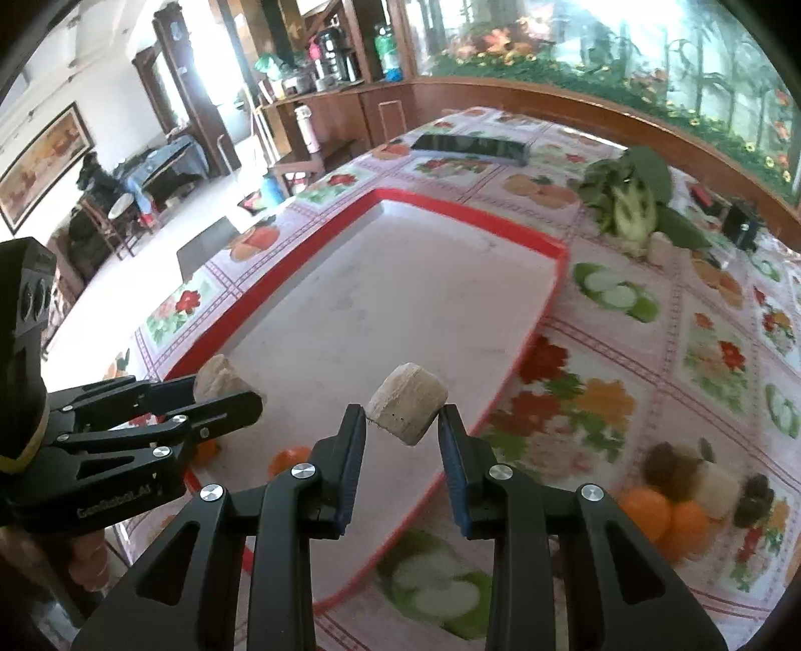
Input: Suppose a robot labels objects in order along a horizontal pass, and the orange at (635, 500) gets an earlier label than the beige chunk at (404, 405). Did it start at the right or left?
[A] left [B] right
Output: [B]
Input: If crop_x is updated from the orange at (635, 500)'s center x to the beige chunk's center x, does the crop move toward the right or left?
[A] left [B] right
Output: [A]
